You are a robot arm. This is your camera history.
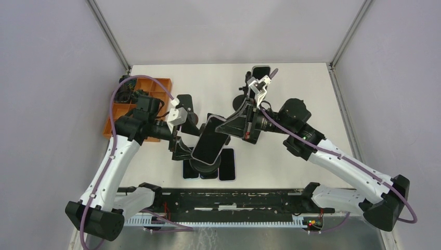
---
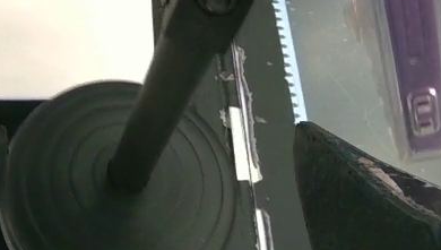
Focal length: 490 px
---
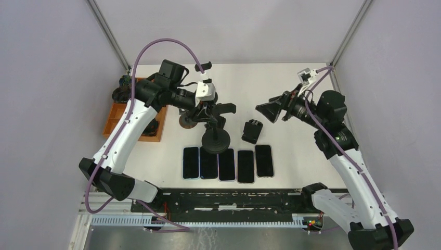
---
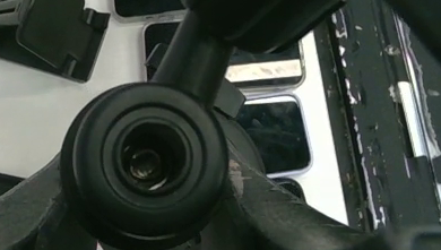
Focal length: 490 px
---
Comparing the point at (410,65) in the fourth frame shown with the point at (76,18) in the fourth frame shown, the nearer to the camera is the point at (76,18) in the fourth frame shown.
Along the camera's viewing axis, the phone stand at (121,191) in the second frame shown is 21cm out.
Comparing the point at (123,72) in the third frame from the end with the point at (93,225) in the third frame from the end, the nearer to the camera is the point at (93,225) in the third frame from the end.
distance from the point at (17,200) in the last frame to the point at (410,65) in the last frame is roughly 46cm
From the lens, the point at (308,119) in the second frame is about 49cm away.
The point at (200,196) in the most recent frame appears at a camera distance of 9cm.
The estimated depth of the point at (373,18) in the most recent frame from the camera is 49cm.
